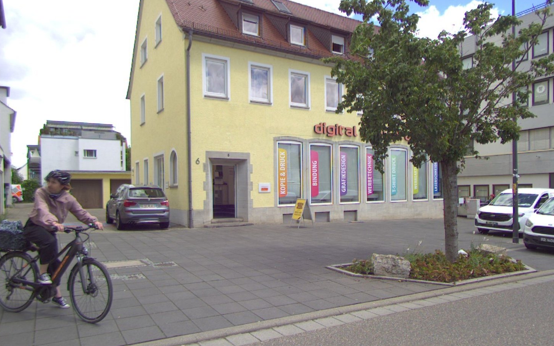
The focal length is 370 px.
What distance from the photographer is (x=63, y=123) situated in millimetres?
47242

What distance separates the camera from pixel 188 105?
14488mm

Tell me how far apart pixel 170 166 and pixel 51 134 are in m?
37.5

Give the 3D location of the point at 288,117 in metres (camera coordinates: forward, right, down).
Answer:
(17.02, 0.50, -2.41)

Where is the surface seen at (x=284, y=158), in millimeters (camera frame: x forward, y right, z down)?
(16908, 326, -593)

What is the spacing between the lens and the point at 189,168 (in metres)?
14.3

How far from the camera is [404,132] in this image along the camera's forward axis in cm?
830

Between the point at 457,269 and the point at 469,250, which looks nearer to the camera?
the point at 457,269

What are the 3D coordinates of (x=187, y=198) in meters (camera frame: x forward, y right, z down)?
(14.24, -3.44, 0.93)

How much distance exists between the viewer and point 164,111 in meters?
16.6

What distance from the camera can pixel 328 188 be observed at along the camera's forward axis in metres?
18.2

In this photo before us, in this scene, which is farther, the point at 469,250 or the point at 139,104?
the point at 139,104

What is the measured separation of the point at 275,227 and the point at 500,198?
32.2 ft

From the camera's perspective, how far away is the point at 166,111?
16293 mm

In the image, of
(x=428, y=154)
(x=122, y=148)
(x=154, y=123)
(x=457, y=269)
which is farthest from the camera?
(x=122, y=148)

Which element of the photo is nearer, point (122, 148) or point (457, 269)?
point (457, 269)

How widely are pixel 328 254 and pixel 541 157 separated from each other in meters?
24.6

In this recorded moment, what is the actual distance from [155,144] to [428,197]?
15498mm

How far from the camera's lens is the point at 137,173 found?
22.6 metres

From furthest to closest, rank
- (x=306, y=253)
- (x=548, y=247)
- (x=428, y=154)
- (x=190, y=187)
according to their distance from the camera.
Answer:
(x=190, y=187) → (x=548, y=247) → (x=306, y=253) → (x=428, y=154)

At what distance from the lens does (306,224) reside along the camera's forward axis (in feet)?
49.9

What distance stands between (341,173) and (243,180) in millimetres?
5438

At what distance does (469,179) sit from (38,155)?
49.2 metres
